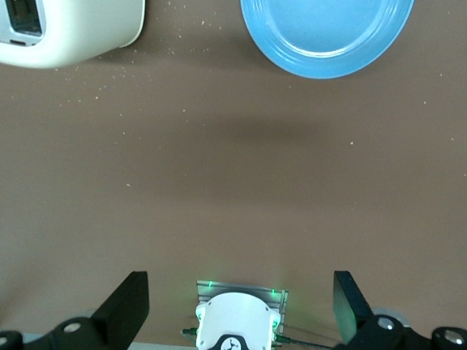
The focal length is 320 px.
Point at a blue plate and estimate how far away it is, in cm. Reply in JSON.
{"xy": [323, 18], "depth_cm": 38.4}
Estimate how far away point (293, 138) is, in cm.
47.7
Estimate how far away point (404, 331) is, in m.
0.100
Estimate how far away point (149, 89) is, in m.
0.451
